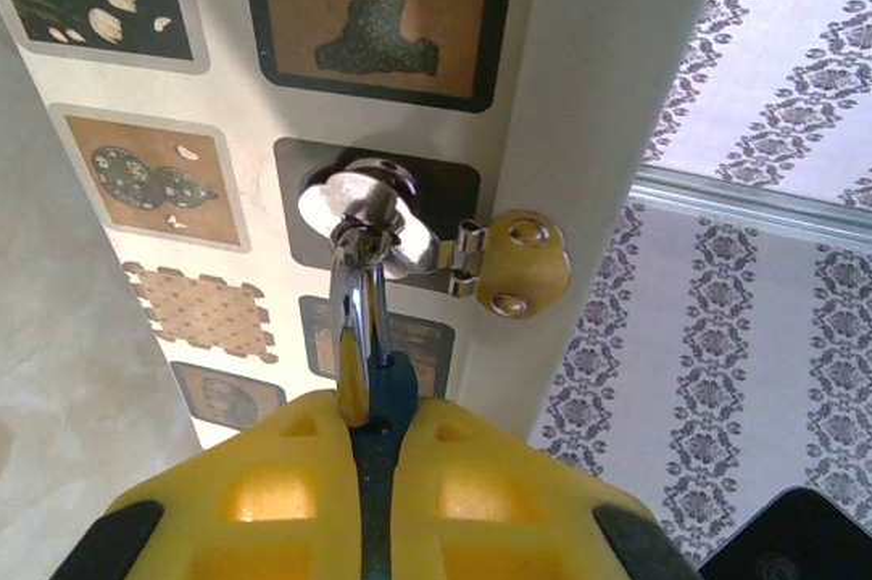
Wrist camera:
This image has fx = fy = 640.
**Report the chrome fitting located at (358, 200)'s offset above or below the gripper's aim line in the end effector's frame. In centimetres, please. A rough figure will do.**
Move 3 centimetres up.

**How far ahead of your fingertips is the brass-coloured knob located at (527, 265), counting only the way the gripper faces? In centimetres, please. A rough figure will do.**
Still 1 centimetre.

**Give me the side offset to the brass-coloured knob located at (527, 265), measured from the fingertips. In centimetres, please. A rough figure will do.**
2 centimetres right, roughly.

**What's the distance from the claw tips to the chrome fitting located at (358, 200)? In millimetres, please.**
35 millimetres from the fingertips.

